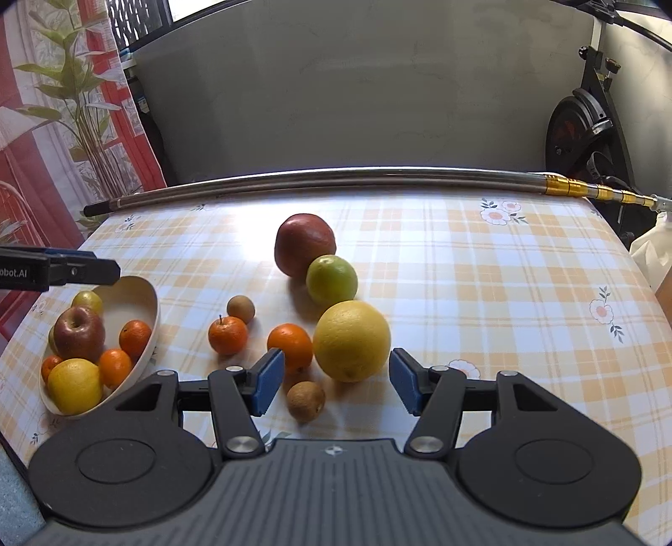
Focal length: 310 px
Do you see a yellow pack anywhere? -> no
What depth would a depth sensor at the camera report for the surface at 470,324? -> 24.7 cm
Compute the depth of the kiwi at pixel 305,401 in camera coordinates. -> 20.0 cm
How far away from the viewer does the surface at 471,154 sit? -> 127.3 cm
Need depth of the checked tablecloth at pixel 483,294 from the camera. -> 26.7 cm
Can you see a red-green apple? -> yes
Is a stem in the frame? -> yes
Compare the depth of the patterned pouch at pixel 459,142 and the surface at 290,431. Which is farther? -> patterned pouch not visible
